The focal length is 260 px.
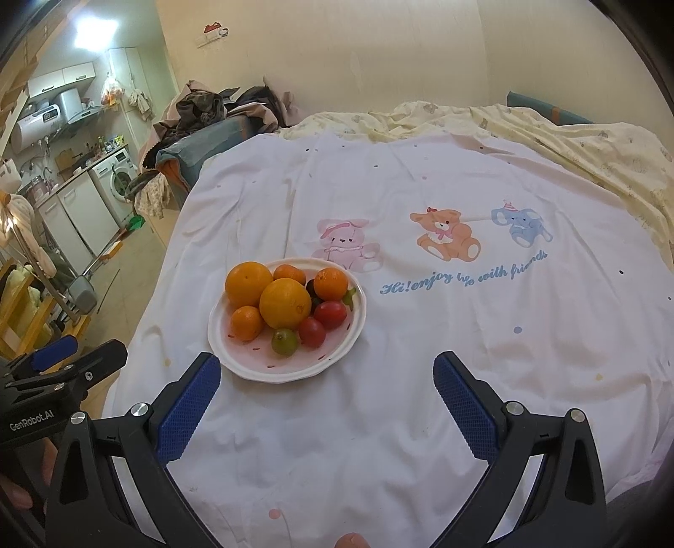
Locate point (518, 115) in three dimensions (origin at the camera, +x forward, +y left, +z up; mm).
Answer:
(733, -848, 730)

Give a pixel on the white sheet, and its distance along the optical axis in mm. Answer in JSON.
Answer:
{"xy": [421, 337], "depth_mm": 268}

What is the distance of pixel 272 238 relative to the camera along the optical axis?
444 millimetres

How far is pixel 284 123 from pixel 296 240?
1092mm

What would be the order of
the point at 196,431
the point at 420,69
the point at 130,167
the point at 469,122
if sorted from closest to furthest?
the point at 196,431, the point at 469,122, the point at 420,69, the point at 130,167

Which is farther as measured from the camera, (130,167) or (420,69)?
(130,167)

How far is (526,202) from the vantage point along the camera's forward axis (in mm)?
404

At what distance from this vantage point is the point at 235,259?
1.344ft

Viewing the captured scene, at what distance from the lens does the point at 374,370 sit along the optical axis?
0.254 meters

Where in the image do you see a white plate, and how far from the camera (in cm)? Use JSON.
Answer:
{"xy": [253, 363], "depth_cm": 27.8}

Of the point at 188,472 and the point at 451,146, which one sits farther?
the point at 451,146

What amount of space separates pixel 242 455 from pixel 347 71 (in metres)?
1.733

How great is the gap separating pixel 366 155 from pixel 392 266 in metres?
0.452

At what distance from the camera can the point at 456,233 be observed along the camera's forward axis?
0.377 m

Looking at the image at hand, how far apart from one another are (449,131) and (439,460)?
1.016m

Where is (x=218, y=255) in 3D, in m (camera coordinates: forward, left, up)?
(0.421, 0.188, 0.043)

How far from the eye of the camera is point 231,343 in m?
0.298

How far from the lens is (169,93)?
2262mm

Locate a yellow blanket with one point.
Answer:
(590, 139)

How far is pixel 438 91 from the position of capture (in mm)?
1220
